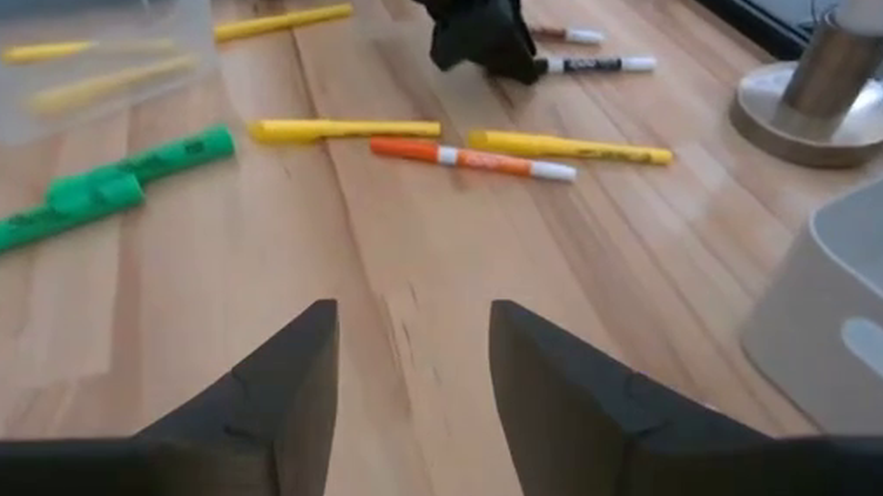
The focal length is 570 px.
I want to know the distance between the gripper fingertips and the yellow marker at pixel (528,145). 29.9 centimeters.
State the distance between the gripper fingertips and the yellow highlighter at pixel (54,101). 37.9 centimeters.
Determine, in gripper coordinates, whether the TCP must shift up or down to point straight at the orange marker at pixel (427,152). Down.
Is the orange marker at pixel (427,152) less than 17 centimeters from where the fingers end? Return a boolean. False
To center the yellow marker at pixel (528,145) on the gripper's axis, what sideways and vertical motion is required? Right: 9.8 centimeters; down: 2.6 centimeters.
